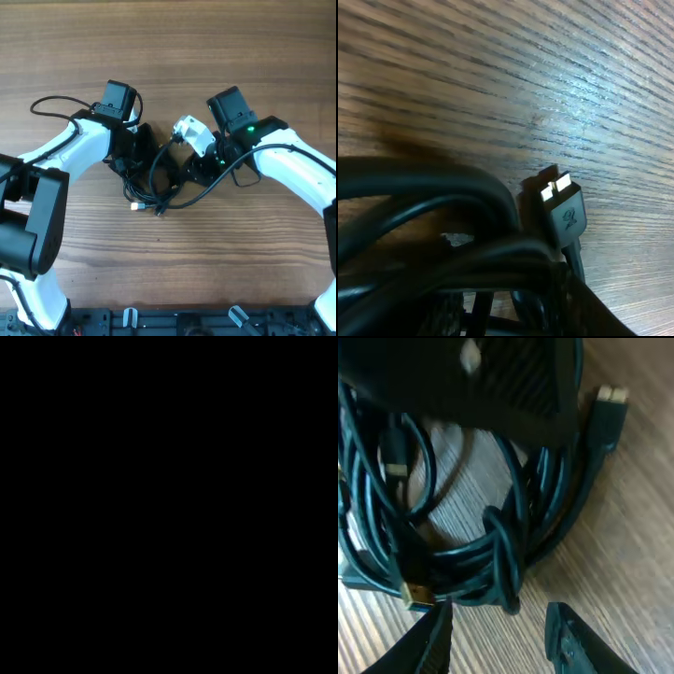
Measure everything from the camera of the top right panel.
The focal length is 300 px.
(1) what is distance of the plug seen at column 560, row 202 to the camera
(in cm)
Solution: 9.5 cm
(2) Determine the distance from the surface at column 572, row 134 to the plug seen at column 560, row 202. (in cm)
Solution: 2.1 cm
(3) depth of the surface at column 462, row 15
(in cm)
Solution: 6.3 cm
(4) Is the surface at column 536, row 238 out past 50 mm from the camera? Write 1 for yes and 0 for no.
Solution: 1
